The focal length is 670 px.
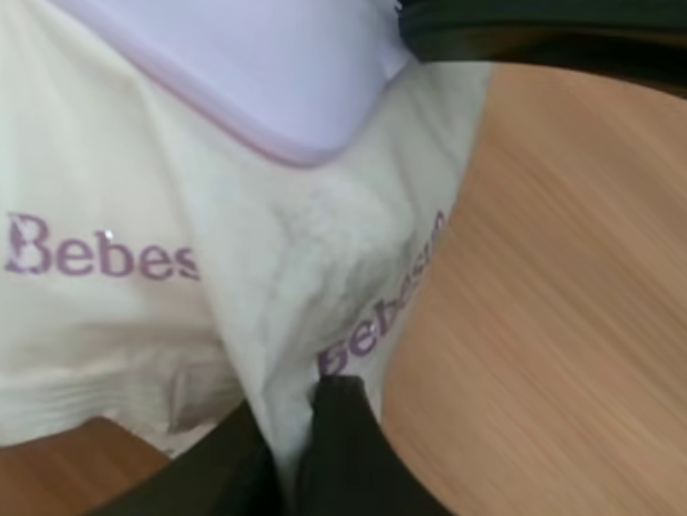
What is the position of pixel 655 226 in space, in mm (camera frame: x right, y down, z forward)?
(151, -15, 316)

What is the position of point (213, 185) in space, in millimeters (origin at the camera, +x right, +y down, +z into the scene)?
(-23, -13, 123)

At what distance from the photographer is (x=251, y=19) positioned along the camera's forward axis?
13.8cm

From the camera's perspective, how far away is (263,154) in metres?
0.128

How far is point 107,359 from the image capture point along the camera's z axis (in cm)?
14.3

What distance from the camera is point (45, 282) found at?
134mm

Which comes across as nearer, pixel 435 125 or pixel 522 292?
pixel 435 125

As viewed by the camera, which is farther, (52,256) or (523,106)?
(523,106)

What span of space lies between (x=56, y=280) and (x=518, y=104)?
9.53 inches

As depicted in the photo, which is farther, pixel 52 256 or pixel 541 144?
pixel 541 144

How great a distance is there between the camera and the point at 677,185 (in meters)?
0.350

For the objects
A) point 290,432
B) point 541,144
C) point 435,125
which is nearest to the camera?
point 290,432

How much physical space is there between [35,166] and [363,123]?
0.213 ft

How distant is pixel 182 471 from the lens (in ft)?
0.309

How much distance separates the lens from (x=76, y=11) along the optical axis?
124mm

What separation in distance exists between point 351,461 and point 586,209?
0.237 m

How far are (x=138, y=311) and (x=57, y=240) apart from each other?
0.067 feet

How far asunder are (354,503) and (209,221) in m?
0.061

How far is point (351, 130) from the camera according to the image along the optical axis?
13.6cm

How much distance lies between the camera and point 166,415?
14.7 centimetres

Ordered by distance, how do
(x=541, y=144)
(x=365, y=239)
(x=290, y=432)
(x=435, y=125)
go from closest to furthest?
(x=290, y=432)
(x=365, y=239)
(x=435, y=125)
(x=541, y=144)

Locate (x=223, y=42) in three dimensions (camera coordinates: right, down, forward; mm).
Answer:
(-23, -42, 131)

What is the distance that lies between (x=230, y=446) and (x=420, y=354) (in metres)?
0.113
